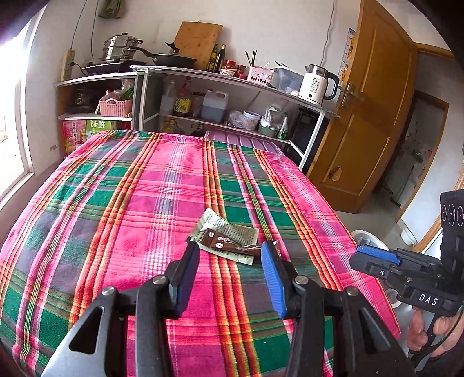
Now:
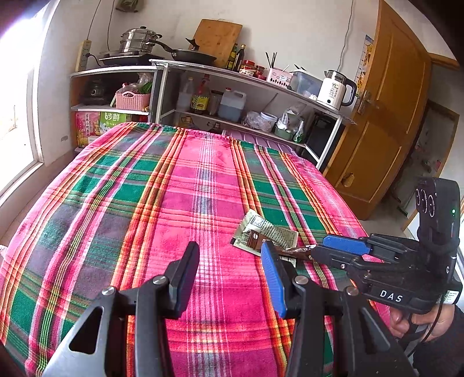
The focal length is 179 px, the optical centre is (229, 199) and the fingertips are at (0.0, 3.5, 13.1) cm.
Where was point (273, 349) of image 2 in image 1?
[221, 346]
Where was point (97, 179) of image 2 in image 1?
[73, 187]
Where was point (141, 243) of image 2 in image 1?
[106, 243]
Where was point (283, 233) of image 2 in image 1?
[240, 230]
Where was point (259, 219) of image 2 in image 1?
[216, 218]
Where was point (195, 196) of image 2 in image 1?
[159, 198]
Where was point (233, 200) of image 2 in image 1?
[195, 200]
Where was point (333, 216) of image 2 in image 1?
[306, 211]
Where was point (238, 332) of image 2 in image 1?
[186, 326]
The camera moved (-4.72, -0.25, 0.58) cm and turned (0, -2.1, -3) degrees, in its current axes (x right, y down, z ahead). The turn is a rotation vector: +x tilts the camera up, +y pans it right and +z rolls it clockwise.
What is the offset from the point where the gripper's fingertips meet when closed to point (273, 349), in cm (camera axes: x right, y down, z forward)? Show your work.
Same point in image 1: (221, 346)
Lens distortion: too large to triangulate
Depth by eye ≈ 11.2 cm
Right of the camera ≈ 3.8 cm
Down from the camera ≈ 13.1 cm
From the fingertips = (right, down, depth) - fingertips = (3.8, 13.1, 11.2) - (0.0, 3.5, 13.1) = (3.8, 9.6, -1.9) cm
Would the fingertips close on that exact spot? no
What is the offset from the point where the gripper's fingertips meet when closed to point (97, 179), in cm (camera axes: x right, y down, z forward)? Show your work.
Same point in image 1: (73, 187)
Lens distortion: too large to triangulate
Depth by eye ≈ 21.4 cm
Right of the camera ≈ -19.9 cm
Down from the camera ≈ -3.1 cm
From the fingertips = (right, down, depth) - fingertips = (-19.9, -3.1, 21.4) - (0.0, 3.5, 13.1) = (-19.9, -6.6, 8.3) cm
Would the fingertips close on that exact spot? no
